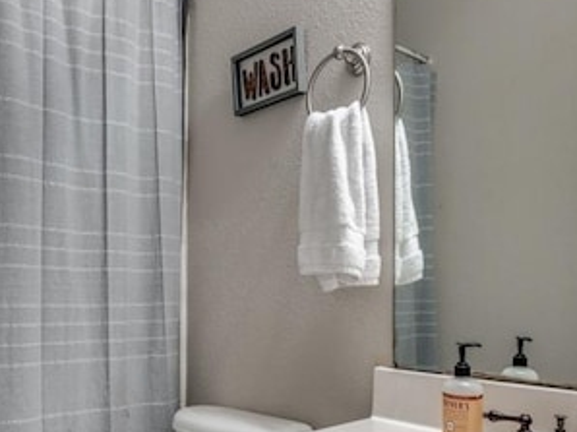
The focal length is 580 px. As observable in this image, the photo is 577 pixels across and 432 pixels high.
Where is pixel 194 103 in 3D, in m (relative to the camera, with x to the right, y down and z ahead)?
(-0.29, -0.32, 1.78)

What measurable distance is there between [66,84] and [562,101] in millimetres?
1125

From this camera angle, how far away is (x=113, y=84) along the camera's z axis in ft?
5.28

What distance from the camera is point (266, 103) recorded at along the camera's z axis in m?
1.52

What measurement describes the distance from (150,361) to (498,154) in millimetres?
1026

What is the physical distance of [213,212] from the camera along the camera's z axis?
1.66m

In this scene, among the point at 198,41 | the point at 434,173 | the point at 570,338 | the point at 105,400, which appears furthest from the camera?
the point at 198,41

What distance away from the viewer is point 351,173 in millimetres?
1231

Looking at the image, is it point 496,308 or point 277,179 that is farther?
point 277,179

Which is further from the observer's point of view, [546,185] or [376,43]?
[376,43]

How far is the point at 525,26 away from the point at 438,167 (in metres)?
0.28

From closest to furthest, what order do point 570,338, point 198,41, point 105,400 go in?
1. point 570,338
2. point 105,400
3. point 198,41

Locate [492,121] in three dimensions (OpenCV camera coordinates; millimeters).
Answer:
(372, -166, 1196)

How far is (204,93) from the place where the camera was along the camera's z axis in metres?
1.75

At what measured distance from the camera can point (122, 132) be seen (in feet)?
5.28

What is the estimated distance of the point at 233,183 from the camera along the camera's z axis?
1617 mm

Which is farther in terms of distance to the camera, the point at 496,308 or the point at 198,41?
the point at 198,41

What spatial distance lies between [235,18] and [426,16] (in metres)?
0.59

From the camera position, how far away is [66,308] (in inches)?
56.7

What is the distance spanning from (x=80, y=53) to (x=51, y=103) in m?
0.17

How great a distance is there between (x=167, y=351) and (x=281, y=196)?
22.4 inches

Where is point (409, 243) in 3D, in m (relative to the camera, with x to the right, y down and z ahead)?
(0.24, 0.06, 1.26)

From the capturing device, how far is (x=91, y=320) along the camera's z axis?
1487mm
